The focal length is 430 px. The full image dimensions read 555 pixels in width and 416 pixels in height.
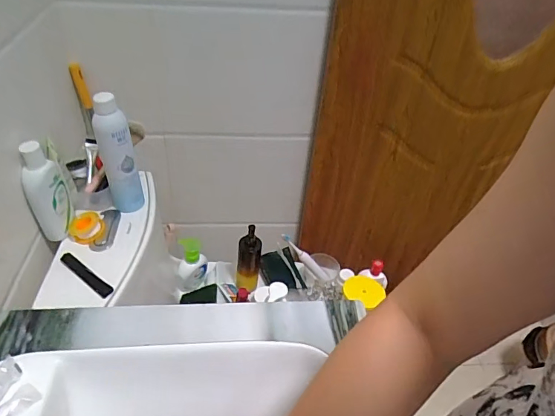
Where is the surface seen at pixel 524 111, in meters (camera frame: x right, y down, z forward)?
(0.634, -0.247, 1.117)

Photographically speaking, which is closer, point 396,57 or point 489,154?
point 396,57

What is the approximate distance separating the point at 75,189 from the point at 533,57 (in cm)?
108.2

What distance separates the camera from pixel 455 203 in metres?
1.26

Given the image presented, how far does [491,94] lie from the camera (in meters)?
1.07

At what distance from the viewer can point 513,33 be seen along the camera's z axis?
0.99 m

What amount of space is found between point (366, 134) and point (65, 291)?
0.79 metres

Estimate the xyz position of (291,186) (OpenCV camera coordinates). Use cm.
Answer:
(4.1, -6.2, 126.8)

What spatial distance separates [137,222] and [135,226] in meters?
0.01

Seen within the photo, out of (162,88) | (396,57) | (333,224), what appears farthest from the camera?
(333,224)

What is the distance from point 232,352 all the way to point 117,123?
1.597 ft

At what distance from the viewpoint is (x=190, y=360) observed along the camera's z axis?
0.45 metres

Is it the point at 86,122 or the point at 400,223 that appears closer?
the point at 86,122

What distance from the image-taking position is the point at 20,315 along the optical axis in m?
0.56

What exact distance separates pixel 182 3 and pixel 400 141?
2.079ft

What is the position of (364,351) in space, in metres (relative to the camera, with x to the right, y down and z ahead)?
(0.064, 0.106, 0.319)

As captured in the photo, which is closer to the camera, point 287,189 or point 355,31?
point 355,31

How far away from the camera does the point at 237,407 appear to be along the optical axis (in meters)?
0.45

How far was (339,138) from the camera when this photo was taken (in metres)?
1.11

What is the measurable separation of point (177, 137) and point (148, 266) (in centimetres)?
34.4

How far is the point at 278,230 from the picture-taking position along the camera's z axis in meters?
1.37

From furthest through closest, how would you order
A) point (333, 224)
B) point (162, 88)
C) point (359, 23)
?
point (333, 224) → point (162, 88) → point (359, 23)

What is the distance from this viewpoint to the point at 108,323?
552mm
